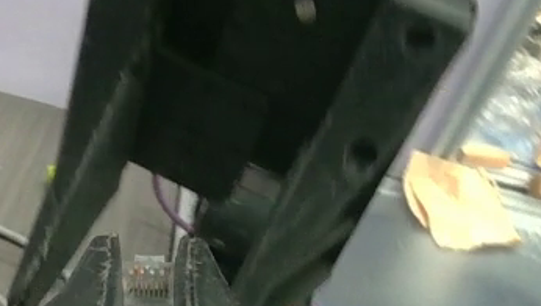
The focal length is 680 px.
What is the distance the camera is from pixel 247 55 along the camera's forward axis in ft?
0.65

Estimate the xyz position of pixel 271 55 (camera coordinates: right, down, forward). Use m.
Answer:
(-0.001, -0.028, 0.197)

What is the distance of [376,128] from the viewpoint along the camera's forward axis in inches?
7.00

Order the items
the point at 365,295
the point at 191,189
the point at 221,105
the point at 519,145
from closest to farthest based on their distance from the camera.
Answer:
the point at 221,105 → the point at 191,189 → the point at 365,295 → the point at 519,145

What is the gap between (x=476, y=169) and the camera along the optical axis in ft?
2.90

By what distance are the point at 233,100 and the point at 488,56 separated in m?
0.63

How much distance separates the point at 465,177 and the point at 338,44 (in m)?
0.70

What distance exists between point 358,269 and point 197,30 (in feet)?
1.68

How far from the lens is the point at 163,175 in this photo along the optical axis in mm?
231

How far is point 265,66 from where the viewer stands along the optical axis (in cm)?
20.0

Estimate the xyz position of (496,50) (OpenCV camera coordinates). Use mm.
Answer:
(237, -110, 778)

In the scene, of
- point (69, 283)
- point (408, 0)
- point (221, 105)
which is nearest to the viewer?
point (69, 283)

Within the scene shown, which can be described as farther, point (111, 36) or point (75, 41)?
point (75, 41)

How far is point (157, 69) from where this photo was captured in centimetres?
20.9

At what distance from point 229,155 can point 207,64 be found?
0.03 metres

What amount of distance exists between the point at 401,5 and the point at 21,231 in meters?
0.47

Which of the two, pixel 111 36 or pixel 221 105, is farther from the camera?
pixel 221 105

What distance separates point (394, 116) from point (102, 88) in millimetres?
77

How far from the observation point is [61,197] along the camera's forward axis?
0.584 ft

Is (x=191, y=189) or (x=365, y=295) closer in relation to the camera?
(x=191, y=189)

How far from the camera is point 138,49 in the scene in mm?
183

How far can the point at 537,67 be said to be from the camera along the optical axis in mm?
1240

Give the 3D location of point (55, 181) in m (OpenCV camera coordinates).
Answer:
(-0.059, 0.008, 0.179)
